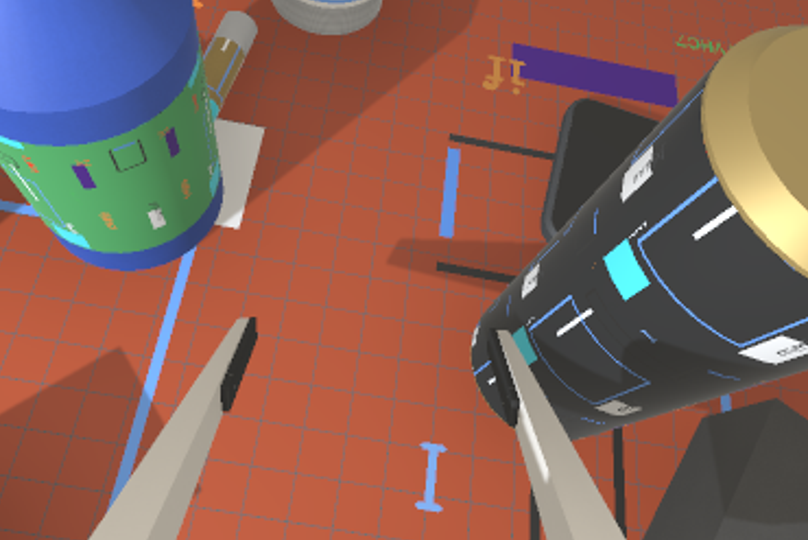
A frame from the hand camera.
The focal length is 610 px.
gripper has to go right for the battery?
A) No B) Yes

A

To get my fingers lined up with the point at [350, 348], which way and how far do I move sideways?

left 0.008 m

What left-right shift would put the TCP in line with the can near [776, 230]?
A) right 0.057 m B) left 0.057 m

A

Alignment to the bottle near [57, 27], two components please: lateral and vertical.
A) right 0.064 m / down 0.075 m B) left 0.064 m / down 0.075 m C) right 0.064 m / up 0.075 m D) left 0.064 m / up 0.075 m

D

